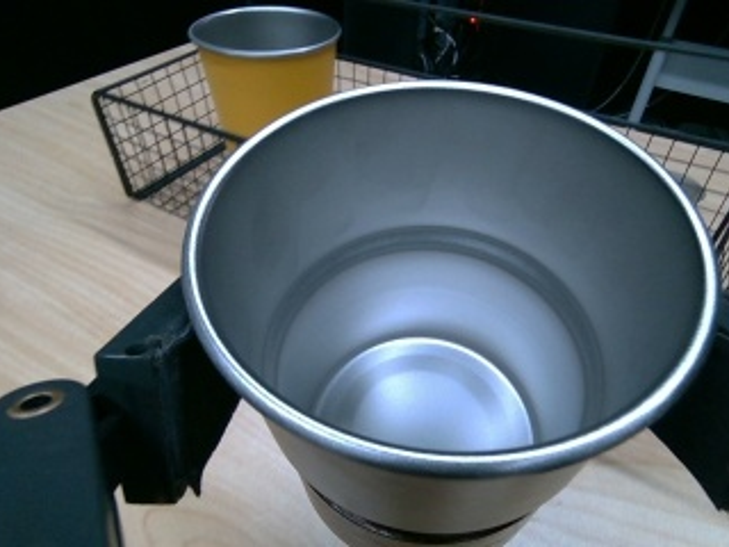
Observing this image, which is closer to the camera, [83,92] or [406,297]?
[406,297]

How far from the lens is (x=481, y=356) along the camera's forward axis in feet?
0.415

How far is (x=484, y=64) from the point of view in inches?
77.88

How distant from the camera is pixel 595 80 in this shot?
1.457m

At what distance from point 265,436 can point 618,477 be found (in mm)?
153

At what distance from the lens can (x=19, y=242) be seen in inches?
12.71

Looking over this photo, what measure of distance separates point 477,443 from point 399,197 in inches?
2.28

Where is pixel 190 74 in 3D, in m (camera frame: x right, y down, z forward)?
(-0.185, -0.212, 0.534)

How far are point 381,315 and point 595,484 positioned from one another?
142mm

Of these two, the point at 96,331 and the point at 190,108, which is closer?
the point at 96,331

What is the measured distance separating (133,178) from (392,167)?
335 mm

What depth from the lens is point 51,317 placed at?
0.900ft

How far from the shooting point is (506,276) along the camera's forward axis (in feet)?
0.364

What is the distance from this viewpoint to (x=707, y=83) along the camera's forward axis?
4.680 feet

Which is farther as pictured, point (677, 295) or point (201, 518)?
point (201, 518)

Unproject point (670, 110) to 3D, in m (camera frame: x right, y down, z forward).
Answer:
(1.167, -0.621, 1.816)

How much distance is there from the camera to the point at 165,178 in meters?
0.372

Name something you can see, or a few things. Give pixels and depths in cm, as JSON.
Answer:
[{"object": "steel cup", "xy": [452, 297], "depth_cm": 12.2}]
